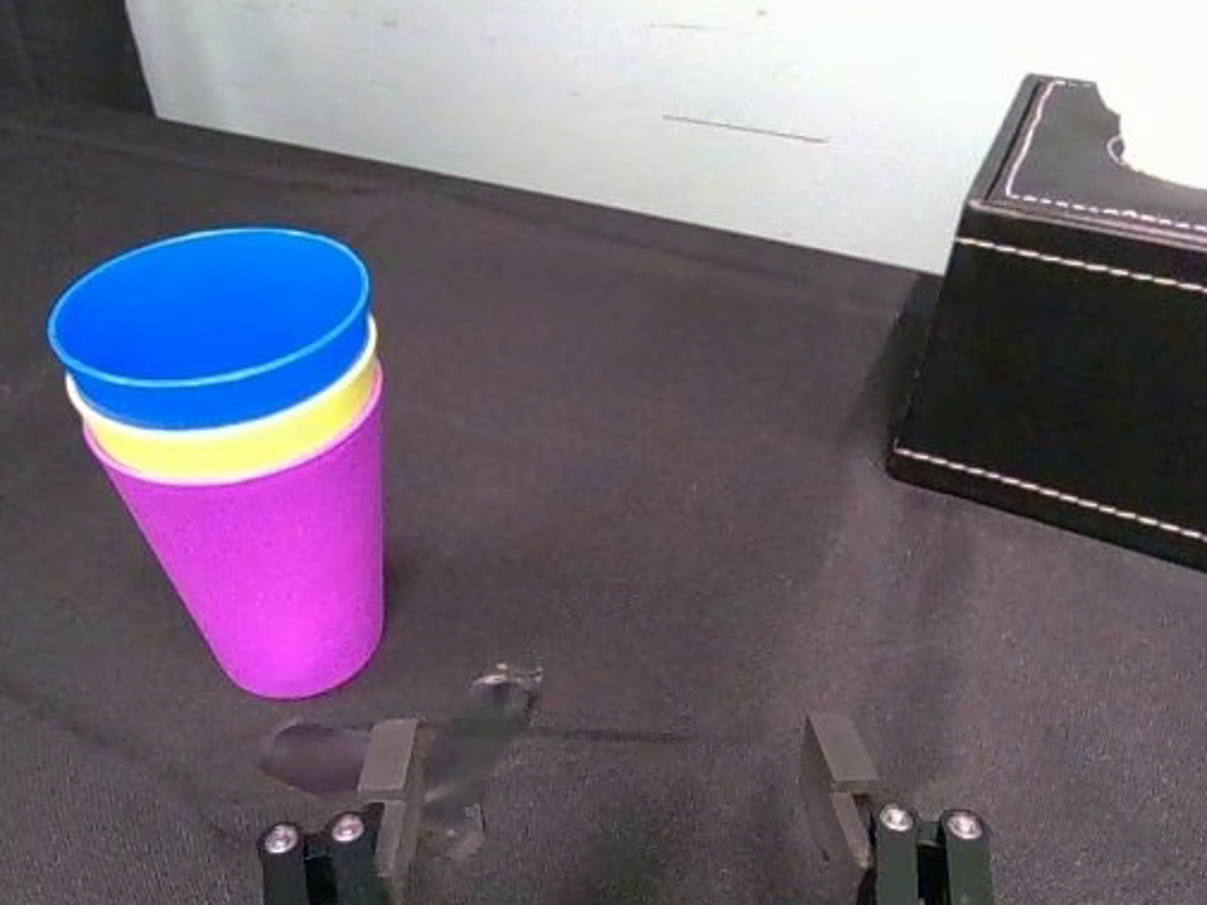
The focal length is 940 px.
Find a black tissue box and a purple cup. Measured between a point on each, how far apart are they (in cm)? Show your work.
Black tissue box: at (1112, 378), depth ≈ 25.3 cm
Purple cup: at (268, 557), depth ≈ 19.9 cm
Offset across the image ≈ 21.6 cm
Depth offset = 25.3 − 19.9 = 5.4 cm
Total distance = √(offset across the image² + depth offset²) = √(21.6² + 5.4²) = 22.3 cm
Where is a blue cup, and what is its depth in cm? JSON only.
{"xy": [204, 330], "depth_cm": 21.3}
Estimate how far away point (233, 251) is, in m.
0.207
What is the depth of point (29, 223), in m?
0.460
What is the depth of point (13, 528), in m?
0.290
